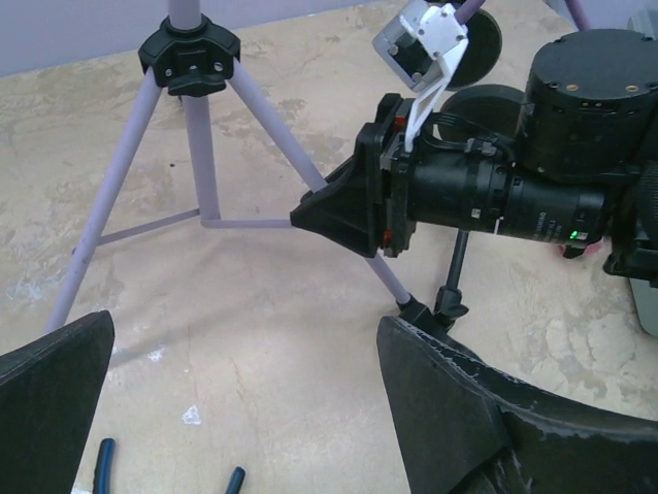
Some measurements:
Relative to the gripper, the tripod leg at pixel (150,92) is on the left.
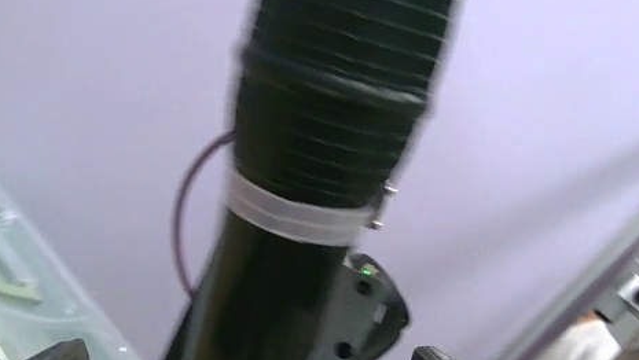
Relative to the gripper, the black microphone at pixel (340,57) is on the right.
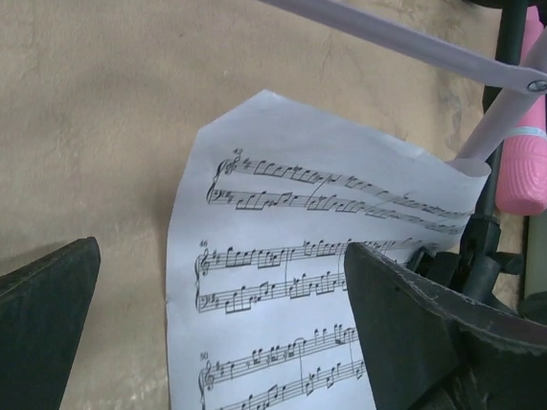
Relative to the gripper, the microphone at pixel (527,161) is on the right.
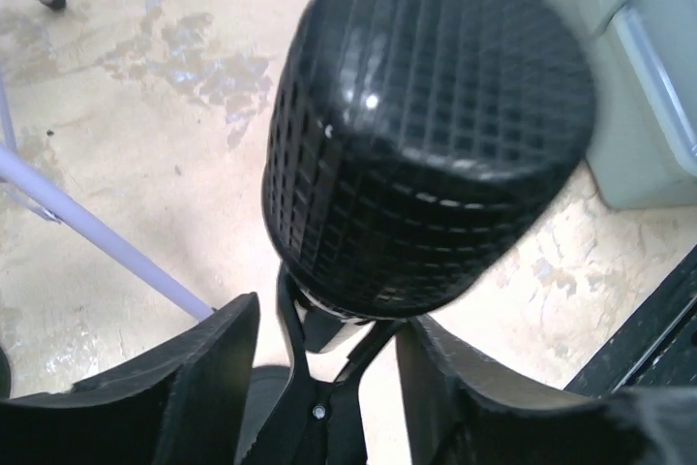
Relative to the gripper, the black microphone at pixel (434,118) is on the right.
